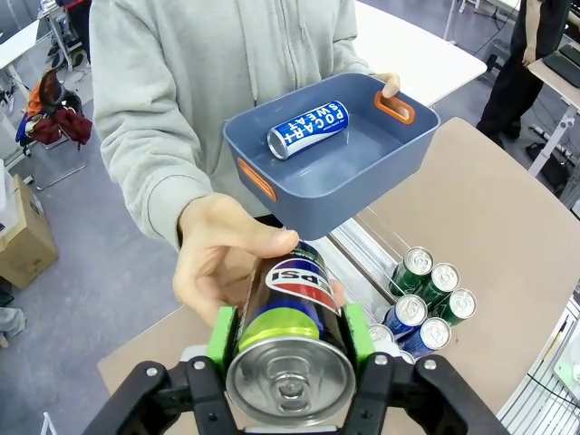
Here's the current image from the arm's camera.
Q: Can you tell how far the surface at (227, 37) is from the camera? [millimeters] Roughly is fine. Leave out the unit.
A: 415
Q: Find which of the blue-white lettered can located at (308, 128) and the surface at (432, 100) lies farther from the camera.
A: surface at (432, 100)
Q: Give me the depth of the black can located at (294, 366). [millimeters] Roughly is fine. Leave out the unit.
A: 106
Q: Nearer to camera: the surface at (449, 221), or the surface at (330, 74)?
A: surface at (330, 74)
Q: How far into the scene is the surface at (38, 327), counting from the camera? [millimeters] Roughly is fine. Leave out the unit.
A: 1411
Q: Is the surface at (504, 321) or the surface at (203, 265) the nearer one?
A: surface at (203, 265)
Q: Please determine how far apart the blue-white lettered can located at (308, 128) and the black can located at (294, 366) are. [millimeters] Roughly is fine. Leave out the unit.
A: 421
